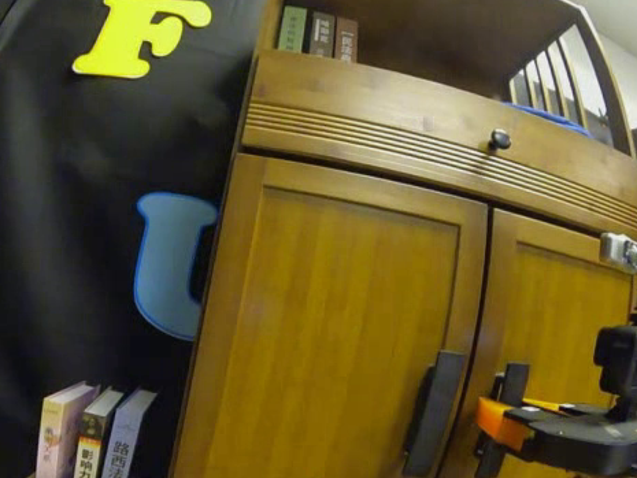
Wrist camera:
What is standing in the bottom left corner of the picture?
It is a small row of three upright books.

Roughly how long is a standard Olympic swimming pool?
An Olympic swimming pool is 50 metres long.

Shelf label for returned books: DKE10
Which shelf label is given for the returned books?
DKE10

If I'm looking through this camera, how far away is pixel (288,59)? Tell me briefly.
The camera is 0.481m from pixel (288,59).

Is pixel (47,200) or is the wooden shoe cabinet @ (337,336) the farther one from the camera? Tell me briefly.
The farther one is pixel (47,200).

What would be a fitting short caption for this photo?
Robot gripper reaching for a wooden cabinet

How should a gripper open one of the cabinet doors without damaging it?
Grip the handle and pull gently

